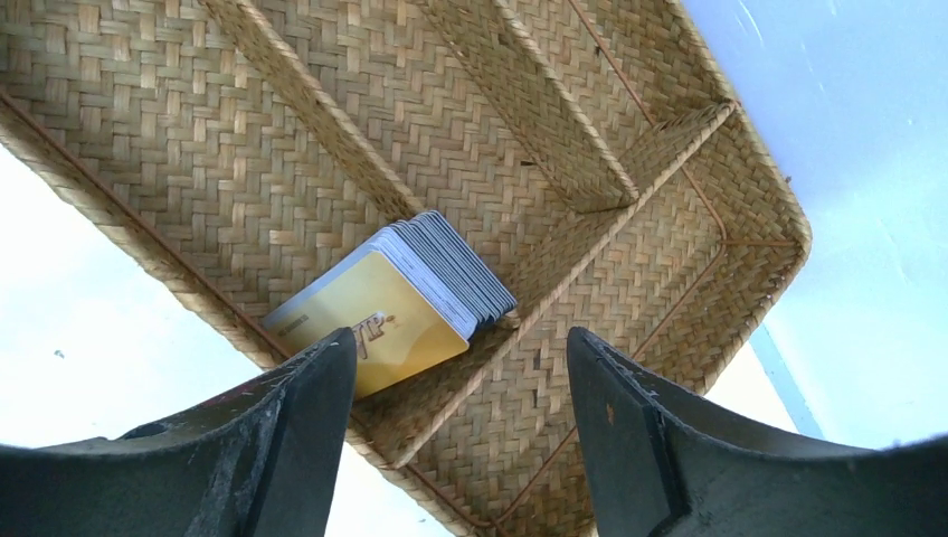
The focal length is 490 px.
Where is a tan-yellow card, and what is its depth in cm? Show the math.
Pixel: (370, 301)
Edges: (322, 287), (407, 376)
Size in pixels = √((407 − 322)² + (376 − 287)²) = 123 px
Actual size ≈ 5.2 cm
Distance from the camera = focal length × actual size ÷ size in pixels = 490 × 5.2 ÷ 123 = 20.7 cm
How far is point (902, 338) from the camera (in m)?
0.280
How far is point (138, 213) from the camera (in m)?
0.203
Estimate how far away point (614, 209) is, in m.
0.249
